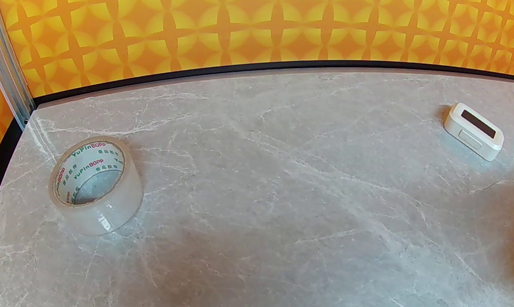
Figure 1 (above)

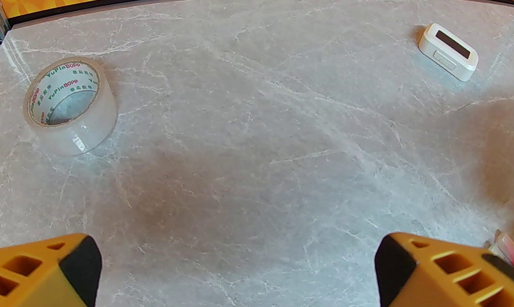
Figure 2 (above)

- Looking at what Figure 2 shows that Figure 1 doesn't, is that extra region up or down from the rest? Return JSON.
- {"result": "down"}
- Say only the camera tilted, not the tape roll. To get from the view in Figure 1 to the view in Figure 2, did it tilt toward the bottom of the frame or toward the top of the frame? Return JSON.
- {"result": "toward the bottom of the frame"}
